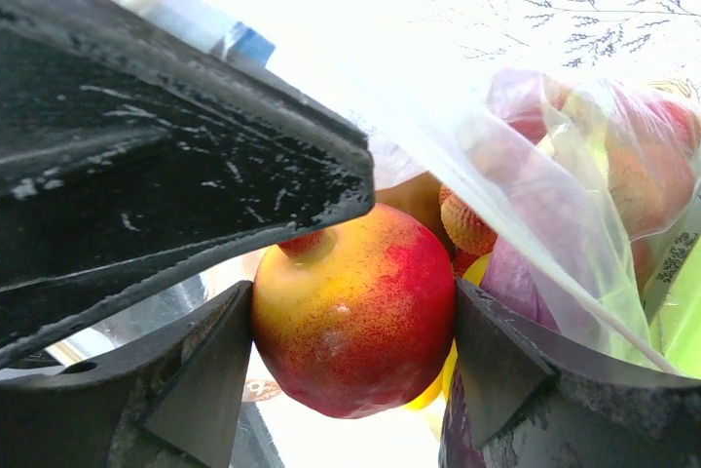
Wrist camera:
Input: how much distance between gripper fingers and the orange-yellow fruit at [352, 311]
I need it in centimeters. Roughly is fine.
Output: 4
